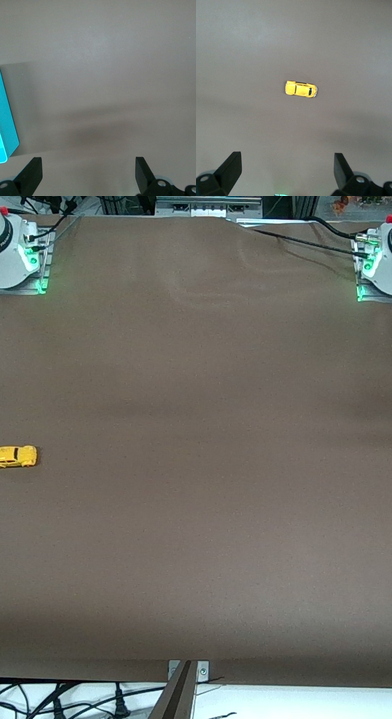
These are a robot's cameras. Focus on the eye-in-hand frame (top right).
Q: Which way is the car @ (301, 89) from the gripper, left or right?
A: right
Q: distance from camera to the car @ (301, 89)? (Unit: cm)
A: 52.2
